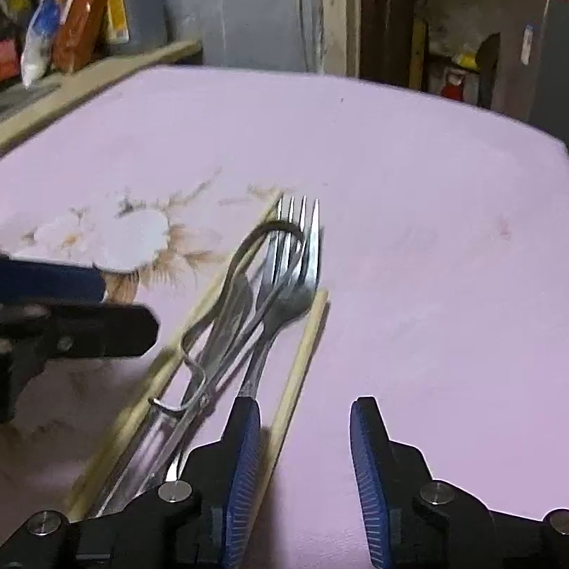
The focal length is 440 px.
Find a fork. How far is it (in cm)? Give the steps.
Position in the image: (296, 296)
Endpoints: (258, 293), (312, 303)
Apparent span = √((312 − 258)² + (303 − 293)²) = 55 px
Real span ≈ 2.3 cm
Distance from the camera = focal length × real span ÷ apparent span = 440 × 2.3 ÷ 55 = 18.4 cm
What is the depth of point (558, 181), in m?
0.26
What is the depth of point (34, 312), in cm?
10.5
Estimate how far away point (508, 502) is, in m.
0.11
